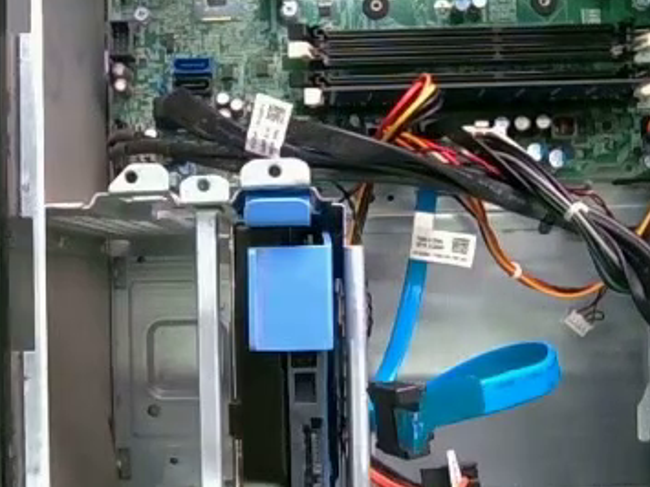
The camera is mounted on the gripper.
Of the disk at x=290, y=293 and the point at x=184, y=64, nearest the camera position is the disk at x=290, y=293.
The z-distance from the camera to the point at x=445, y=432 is 338 mm.
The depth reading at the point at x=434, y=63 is 322 mm.
